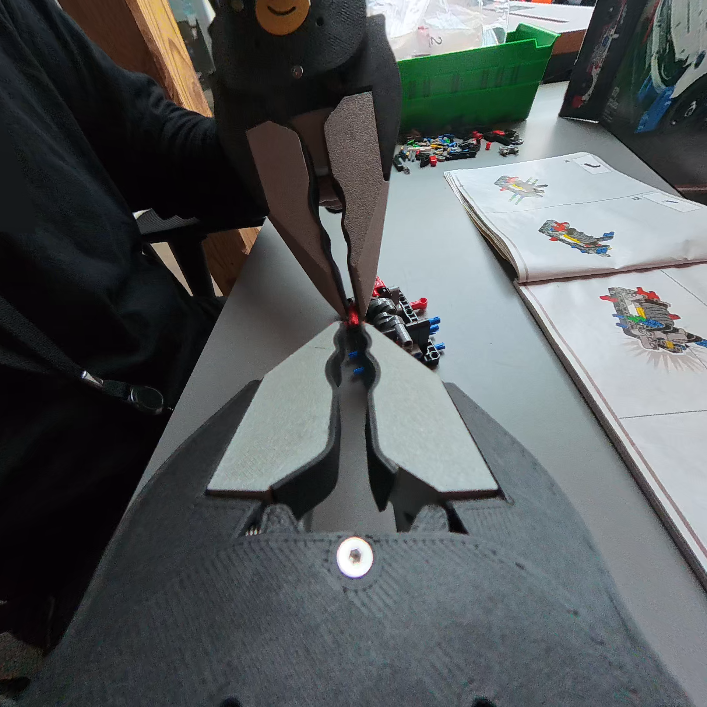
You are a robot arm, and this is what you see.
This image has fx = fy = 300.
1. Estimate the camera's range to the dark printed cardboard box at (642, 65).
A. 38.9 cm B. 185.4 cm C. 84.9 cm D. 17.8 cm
A
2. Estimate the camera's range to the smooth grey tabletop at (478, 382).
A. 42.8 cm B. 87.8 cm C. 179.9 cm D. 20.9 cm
D
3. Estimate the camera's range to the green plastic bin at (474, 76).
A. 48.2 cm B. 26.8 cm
A
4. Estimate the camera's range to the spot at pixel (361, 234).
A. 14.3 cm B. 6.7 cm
A
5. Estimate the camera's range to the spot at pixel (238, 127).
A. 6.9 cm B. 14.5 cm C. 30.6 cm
B
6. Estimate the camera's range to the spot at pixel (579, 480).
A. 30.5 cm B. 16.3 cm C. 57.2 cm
B
